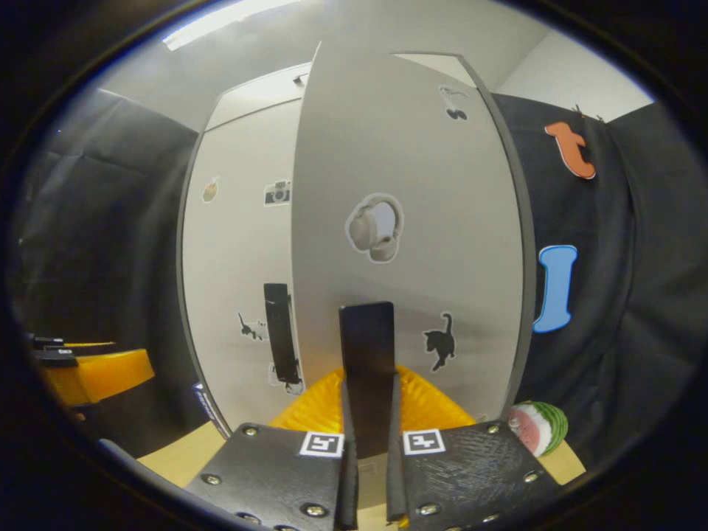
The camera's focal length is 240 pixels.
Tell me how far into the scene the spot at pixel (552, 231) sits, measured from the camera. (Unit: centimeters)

36.5 cm

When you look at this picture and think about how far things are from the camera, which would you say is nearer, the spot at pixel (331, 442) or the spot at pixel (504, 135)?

The spot at pixel (331, 442)

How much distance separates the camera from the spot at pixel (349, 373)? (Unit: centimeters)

12.3 cm

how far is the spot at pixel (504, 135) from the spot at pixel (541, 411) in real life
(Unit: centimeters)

54.0 cm

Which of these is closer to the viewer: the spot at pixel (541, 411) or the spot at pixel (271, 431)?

The spot at pixel (271, 431)

